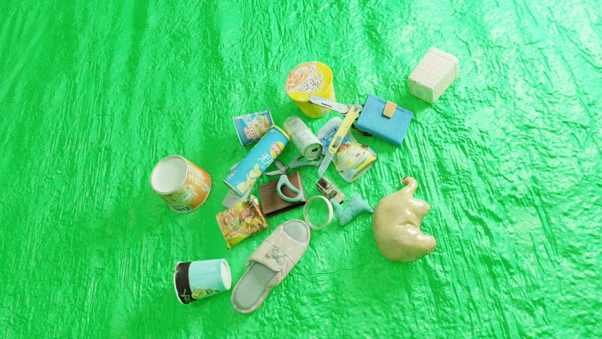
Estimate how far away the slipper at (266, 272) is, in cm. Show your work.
Opposite edges: (305, 221), (233, 306)
True size parallel to the image plane ≈ 27.9 cm
Size in pixels = √((305 - 233)² + (306 - 221)²) = 111 px
Focal length ≈ 430 px
Depth = focal length × true size / size in pixels = 430 × 27.9 / 111 = 108.1 cm
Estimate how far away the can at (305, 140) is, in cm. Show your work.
Opposite edges: (288, 117), (318, 157)
True size parallel to the image plane ≈ 13.7 cm
Size in pixels = √((318 - 288)² + (157 - 117)²) = 50 px
Depth = focal length × true size / size in pixels = 430 × 13.7 / 50 = 117.8 cm
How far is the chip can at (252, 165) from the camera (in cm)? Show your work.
Opposite edges: (284, 131), (231, 189)
True size parallel to the image plane ≈ 21.6 cm
Size in pixels = √((284 - 231)² + (189 - 131)²) = 79 px
Depth = focal length × true size / size in pixels = 430 × 21.6 / 79 = 117.6 cm
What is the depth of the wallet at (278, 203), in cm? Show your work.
Opposite edges: (260, 202), (303, 187)
True size parallel to the image plane ≈ 12.3 cm
Size in pixels = √((303 - 260)² + (202 - 187)²) = 46 px
Depth = focal length × true size / size in pixels = 430 × 12.3 / 46 = 115.0 cm
